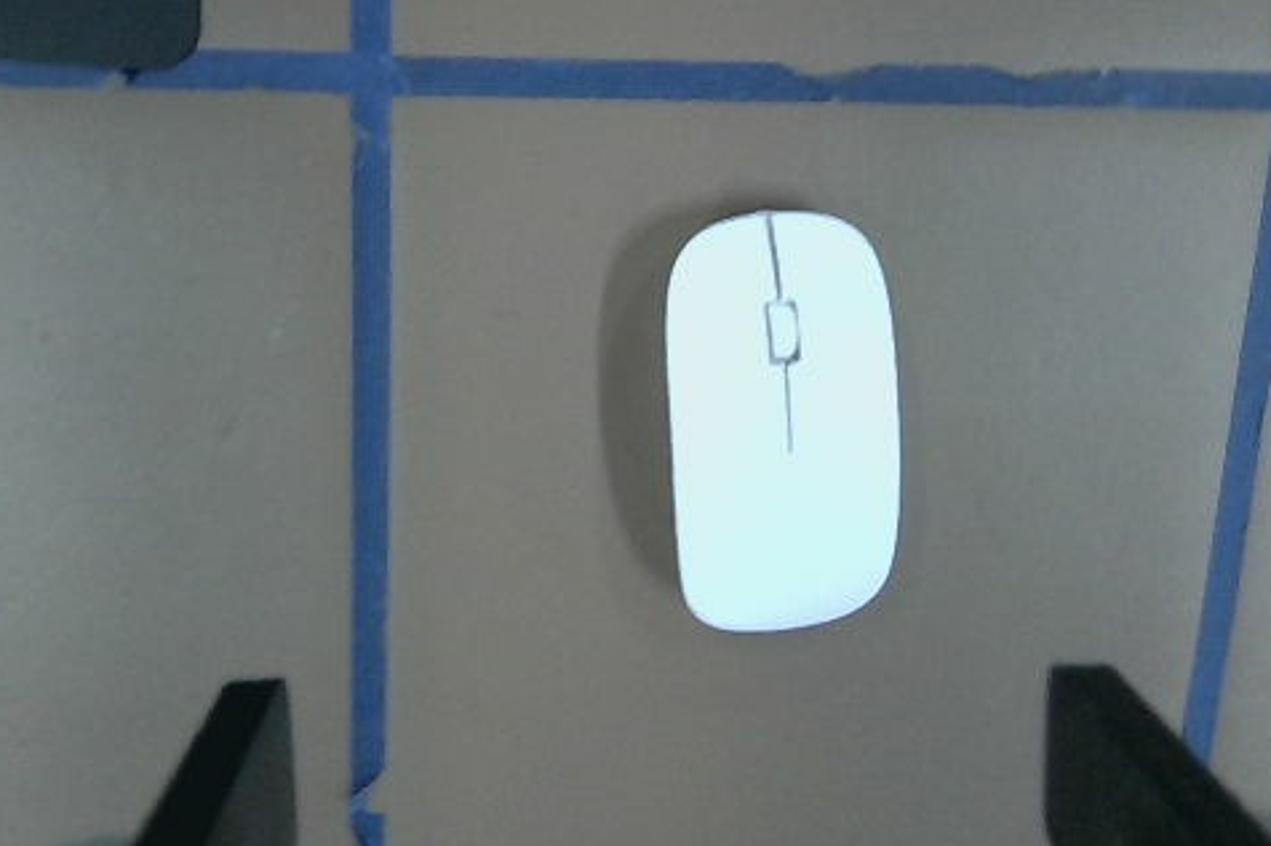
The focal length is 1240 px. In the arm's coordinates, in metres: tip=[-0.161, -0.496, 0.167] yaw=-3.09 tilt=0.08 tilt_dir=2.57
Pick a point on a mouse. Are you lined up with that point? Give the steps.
Mouse: at (781, 329)
Going straight down, the gripper lands at: (572, 371)
Offset right in the image ≈ 0.050 m
Offset up in the image ≈ 0.013 m
Image right, in the arm's axes = (cos(yaw), sin(yaw)) = (cos(-3.09), sin(-3.09)) = (-0.999, -0.052)
Image up, in the arm's axes = (-sin(yaw), cos(yaw)) = (0.052, -0.999)
Move = offset right × image right + offset up × image up = 0.050 × (-0.999, -0.052) + 0.013 × (0.052, -0.999) = (-0.049, -0.016) m
Target = tip + move = (-0.161, -0.496) + (-0.049, -0.016) = (-0.210, -0.512) m
Distance to move = √((-0.049)² + (-0.016)²) = 0.052 m
Lined up (within 0.02 m)? 0.052 ≥ 0.02, so no
